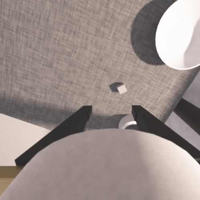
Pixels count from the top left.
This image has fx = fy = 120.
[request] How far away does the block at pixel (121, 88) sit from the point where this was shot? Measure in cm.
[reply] 36.0
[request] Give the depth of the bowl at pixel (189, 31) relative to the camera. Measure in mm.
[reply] 303
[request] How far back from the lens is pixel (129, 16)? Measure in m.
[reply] 0.311
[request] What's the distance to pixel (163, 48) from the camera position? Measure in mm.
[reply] 320
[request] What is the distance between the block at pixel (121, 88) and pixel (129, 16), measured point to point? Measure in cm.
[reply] 20.0
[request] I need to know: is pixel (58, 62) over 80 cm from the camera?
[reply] No.
